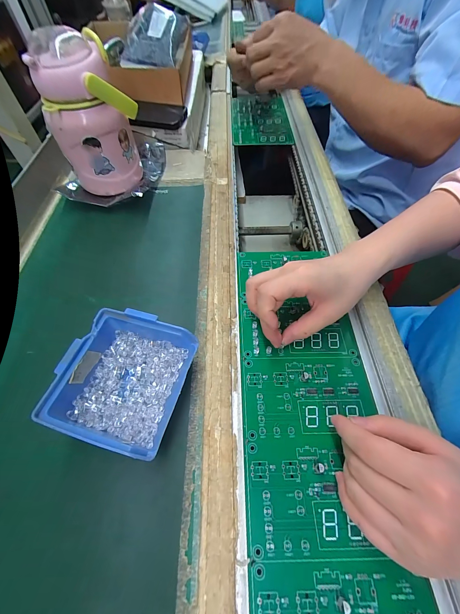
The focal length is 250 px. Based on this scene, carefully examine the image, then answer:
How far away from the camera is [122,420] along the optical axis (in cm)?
21.0

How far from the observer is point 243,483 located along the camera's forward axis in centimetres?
20.4

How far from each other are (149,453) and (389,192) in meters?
0.701

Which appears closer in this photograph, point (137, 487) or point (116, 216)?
point (137, 487)

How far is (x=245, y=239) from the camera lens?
1.625ft

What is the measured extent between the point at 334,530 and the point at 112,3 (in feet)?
4.350

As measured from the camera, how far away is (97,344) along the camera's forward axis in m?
0.246

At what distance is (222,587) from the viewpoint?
0.167 meters

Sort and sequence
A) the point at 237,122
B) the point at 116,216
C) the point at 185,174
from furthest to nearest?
the point at 237,122 > the point at 185,174 > the point at 116,216

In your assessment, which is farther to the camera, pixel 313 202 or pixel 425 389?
pixel 313 202

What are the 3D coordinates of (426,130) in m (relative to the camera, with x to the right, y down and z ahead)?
(0.318, -0.284, 0.403)

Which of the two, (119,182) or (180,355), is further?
(119,182)

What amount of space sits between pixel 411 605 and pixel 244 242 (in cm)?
47.6

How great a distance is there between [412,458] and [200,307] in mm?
217

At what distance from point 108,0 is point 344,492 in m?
1.310

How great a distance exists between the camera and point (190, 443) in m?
0.211

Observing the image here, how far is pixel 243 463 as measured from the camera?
21.3 centimetres

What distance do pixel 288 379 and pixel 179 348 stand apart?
0.375ft

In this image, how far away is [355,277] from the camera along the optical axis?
23.6 centimetres

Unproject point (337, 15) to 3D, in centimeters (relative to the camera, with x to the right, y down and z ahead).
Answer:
(23.4, -63.1, 54.1)

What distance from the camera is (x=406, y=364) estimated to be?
24.9 cm

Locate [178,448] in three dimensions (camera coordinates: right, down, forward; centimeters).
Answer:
(-4.4, 12.1, 21.4)

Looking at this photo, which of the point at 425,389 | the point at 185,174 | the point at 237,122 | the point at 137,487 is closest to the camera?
the point at 137,487
